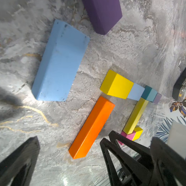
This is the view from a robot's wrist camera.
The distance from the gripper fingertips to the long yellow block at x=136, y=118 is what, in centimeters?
21.3 centimeters.
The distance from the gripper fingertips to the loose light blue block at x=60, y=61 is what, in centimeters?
6.8 centimeters.
